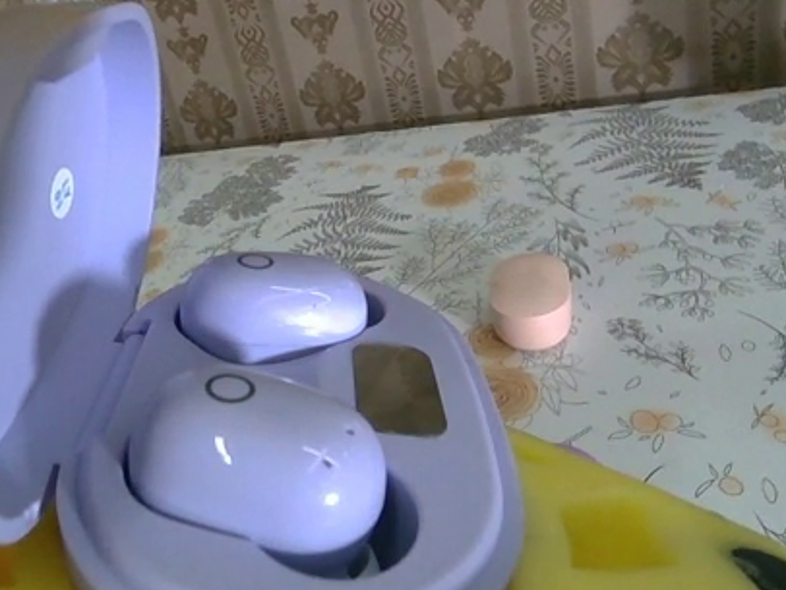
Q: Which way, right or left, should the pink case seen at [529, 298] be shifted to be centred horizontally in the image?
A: Left.
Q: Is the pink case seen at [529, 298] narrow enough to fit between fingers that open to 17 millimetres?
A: No.
